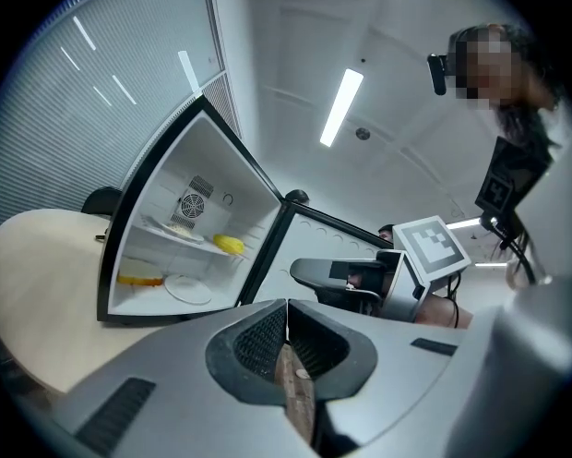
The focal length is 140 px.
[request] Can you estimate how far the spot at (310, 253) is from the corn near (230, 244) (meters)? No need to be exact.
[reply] Roughly 0.25 m
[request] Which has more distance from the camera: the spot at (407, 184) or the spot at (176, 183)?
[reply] The spot at (407, 184)
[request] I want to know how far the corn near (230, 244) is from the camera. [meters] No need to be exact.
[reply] Roughly 0.39 m
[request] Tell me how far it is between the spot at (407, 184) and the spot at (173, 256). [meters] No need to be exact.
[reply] Roughly 3.90 m
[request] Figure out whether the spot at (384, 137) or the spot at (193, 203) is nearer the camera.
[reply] The spot at (193, 203)
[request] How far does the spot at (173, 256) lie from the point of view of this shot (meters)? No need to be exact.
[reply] Roughly 0.39 m
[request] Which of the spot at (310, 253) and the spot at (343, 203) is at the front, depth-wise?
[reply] The spot at (310, 253)
